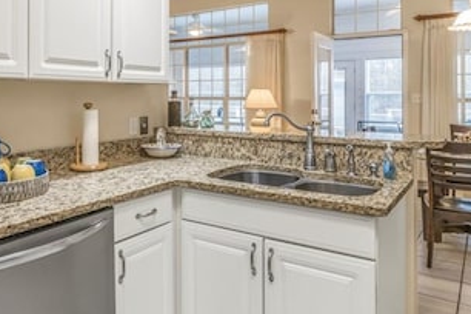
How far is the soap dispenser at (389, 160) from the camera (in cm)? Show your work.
Edges: (389, 145), (388, 180)
Real size ≈ 15.4 cm
Size in the image = √((389 − 388)² + (180 − 145)²) = 35 px
Focal length ≈ 420 px
Depth = focal length × real size / size in the image = 420 × 15.4 / 35 = 184.8 cm
